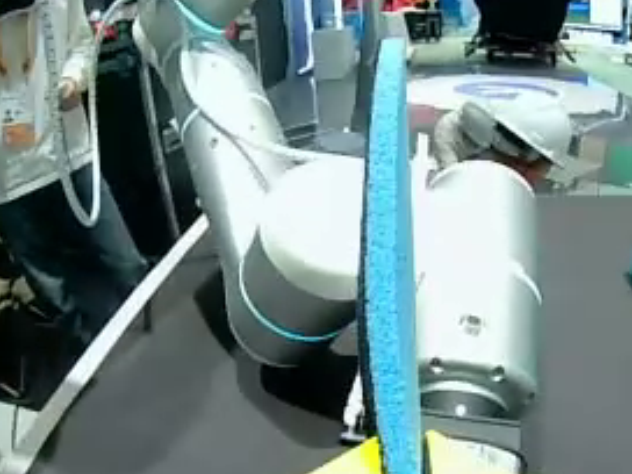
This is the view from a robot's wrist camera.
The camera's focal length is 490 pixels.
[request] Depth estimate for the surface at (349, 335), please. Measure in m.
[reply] Around 0.509 meters.
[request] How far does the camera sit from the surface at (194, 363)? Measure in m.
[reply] Close to 0.500 meters.
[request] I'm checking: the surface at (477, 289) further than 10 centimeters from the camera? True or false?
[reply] True
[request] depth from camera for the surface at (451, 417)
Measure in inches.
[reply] Roughly 9.3 inches.
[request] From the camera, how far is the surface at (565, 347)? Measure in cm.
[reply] Approximately 44.2 centimeters.
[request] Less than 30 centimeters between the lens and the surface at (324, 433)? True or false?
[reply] False
